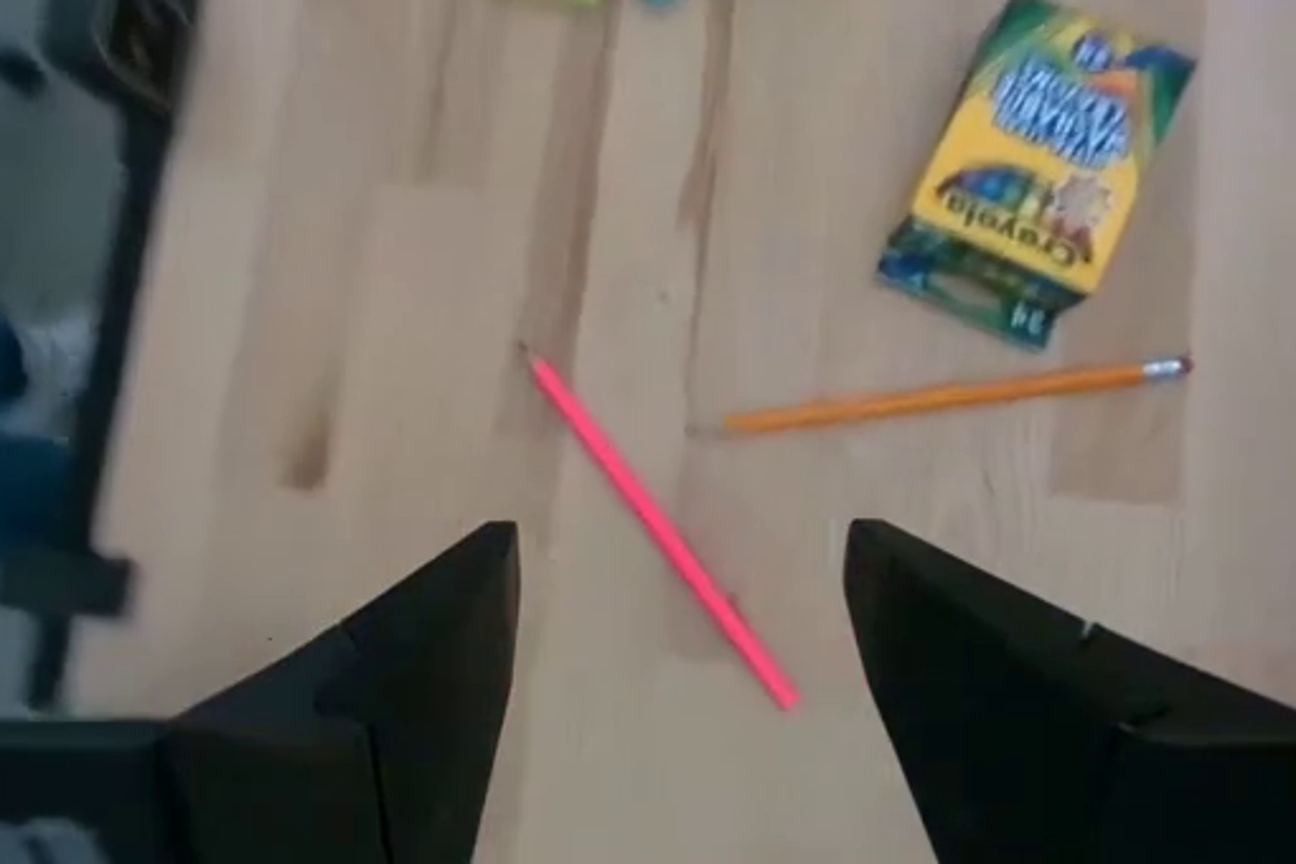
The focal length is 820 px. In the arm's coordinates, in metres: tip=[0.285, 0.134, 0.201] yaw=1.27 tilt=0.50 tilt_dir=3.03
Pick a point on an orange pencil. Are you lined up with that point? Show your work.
Orange pencil: pixel (837, 410)
Where the gripper would land: (685, 533)
Offset right in the picture ~ 0.059 m
Offset up in the picture ~ 0.047 m
Picture right, in the arm's axes = (cos(yaw), sin(yaw)) = (cos(1.27), sin(1.27)) = (0.296, 0.955)
Picture up, in the arm's axes = (-sin(yaw), cos(yaw)) = (-0.955, 0.296)
Move = offset right * picture right + offset up * picture up = 0.059 * (0.296, 0.955) + 0.047 * (-0.955, 0.296) = (-0.027, 0.070) m
Target = tip + move = (0.285, 0.134) + (-0.027, 0.070) = (0.258, 0.204) m
Distance to move = sqrt((-0.027)**2 + 0.070**2) = 0.075 m
Lined up (within 0.02 m)? 0.075 >= 0.02, so no
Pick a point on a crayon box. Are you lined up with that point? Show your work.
Crayon box: pixel (999, 245)
Where the gripper would land: (685, 533)
Offset right in the picture ~ 0.114 m
Offset up in the picture ~ 0.104 m
Picture right, in the arm's axes = (cos(yaw), sin(yaw)) = (cos(1.27), sin(1.27)) = (0.296, 0.955)
Picture up, in the arm's axes = (-sin(yaw), cos(yaw)) = (-0.955, 0.296)
Move = offset right * picture right + offset up * picture up = 0.114 * (0.296, 0.955) + 0.104 * (-0.955, 0.296) = (-0.066, 0.140) m
Target = tip + move = (0.285, 0.134) + (-0.066, 0.140) = (0.219, 0.274) m
Distance to move = sqrt((-0.066)**2 + 0.140**2) = 0.155 m
Lined up (within 0.02 m)? 0.155 >= 0.02, so no
